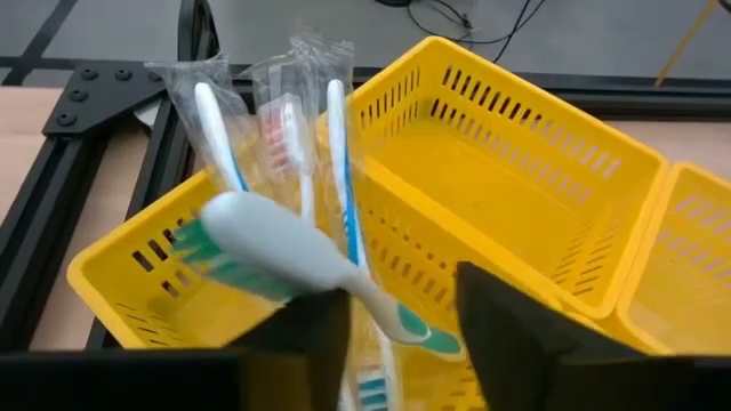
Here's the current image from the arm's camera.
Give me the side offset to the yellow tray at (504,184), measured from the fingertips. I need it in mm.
79 to the right
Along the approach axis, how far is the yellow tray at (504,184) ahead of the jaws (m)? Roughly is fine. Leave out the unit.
0.14
